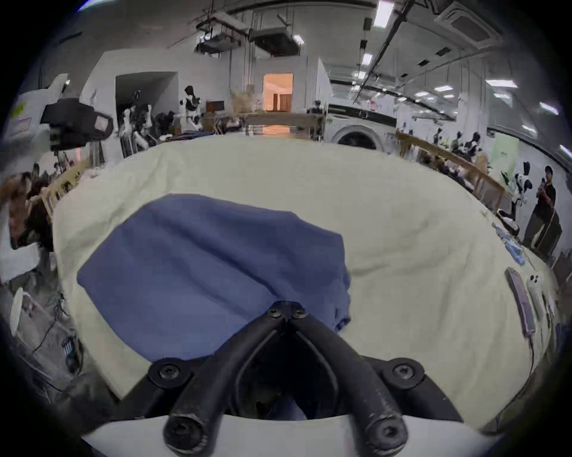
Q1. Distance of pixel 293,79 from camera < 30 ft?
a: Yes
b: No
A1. a

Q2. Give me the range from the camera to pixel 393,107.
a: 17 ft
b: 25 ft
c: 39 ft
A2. a

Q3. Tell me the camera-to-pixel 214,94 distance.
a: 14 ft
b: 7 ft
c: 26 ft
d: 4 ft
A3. a

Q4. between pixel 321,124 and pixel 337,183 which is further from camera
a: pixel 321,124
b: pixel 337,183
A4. a

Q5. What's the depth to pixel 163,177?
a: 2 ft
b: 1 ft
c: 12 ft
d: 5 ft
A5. b

